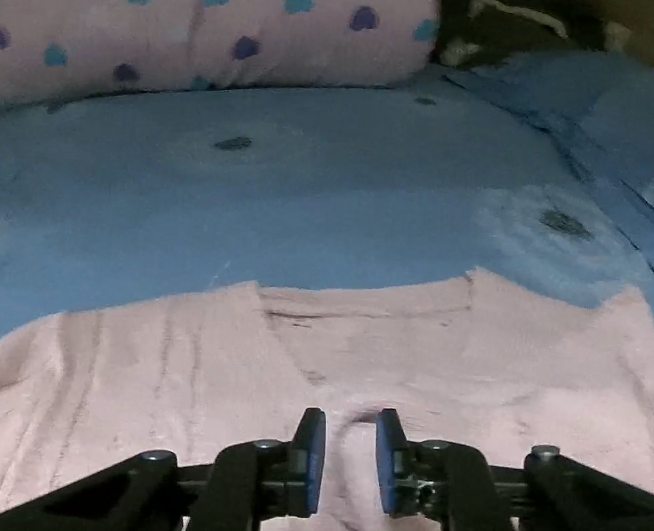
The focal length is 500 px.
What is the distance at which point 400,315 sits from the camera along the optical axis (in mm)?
314

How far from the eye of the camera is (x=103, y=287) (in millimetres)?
332

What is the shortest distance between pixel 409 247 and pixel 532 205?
16.6 cm

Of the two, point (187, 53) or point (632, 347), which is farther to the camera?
point (187, 53)

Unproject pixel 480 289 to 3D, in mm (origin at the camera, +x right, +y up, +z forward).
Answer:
(105, -16, 331)

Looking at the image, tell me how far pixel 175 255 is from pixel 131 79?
0.475 m

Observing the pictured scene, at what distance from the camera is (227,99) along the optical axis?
2.364 feet

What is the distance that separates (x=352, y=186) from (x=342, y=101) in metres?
0.312

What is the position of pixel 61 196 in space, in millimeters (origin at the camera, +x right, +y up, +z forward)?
(-267, 74, 450)

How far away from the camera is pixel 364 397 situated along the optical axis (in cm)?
25.7

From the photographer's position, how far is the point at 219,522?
0.227ft

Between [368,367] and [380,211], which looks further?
[380,211]

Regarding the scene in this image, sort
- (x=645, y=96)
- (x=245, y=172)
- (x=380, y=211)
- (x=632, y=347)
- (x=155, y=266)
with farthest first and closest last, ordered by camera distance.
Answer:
(x=645, y=96), (x=245, y=172), (x=380, y=211), (x=155, y=266), (x=632, y=347)

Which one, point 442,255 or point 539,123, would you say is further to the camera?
point 539,123

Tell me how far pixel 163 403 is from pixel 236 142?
1.354ft

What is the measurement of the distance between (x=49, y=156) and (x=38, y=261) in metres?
0.250

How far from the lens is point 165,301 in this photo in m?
0.299

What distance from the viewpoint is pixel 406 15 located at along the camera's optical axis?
0.698 metres

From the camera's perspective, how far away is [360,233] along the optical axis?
15.76 inches

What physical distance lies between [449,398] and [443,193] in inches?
10.31

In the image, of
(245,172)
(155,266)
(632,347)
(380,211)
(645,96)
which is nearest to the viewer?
(632,347)

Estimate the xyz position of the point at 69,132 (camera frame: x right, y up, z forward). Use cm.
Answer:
(-35.2, 18.7, 60.3)

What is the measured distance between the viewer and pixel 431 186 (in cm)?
48.8
